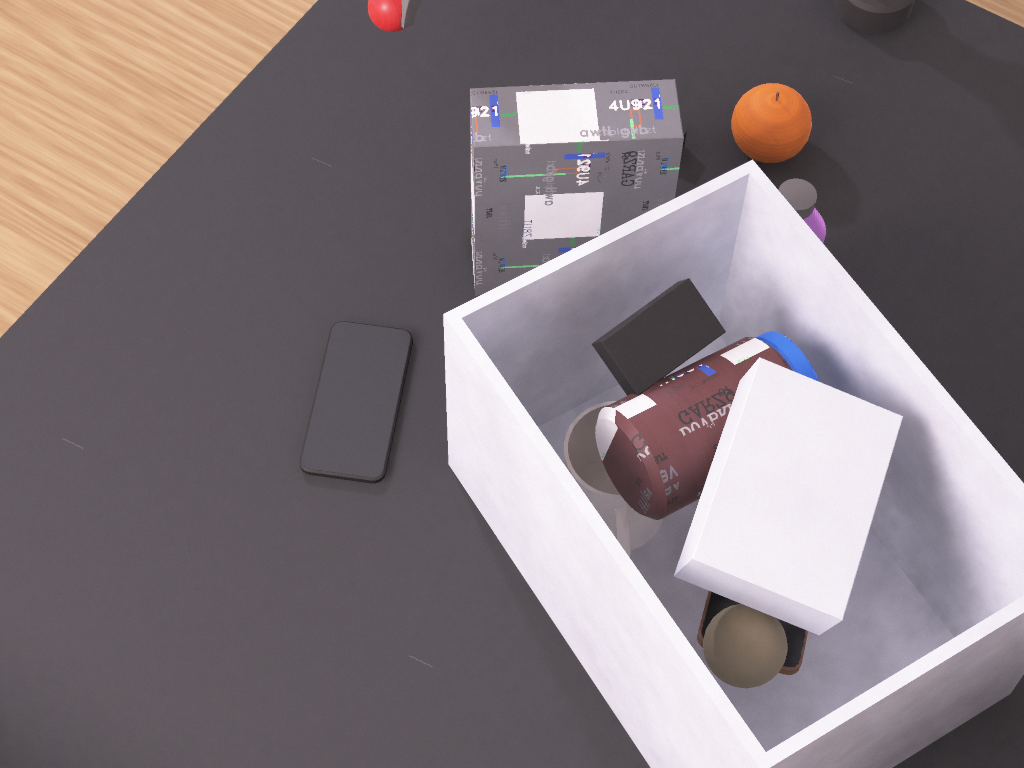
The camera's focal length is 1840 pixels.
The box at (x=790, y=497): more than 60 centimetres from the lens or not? yes
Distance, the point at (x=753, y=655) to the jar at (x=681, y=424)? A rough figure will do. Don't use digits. seventeen centimetres
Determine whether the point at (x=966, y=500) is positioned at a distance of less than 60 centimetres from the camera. no
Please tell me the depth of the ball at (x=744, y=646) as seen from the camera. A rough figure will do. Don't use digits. one hundred twenty-two centimetres
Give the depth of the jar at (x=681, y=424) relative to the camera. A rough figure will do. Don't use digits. one hundred twenty-seven centimetres
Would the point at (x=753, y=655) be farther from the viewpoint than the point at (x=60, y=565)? no
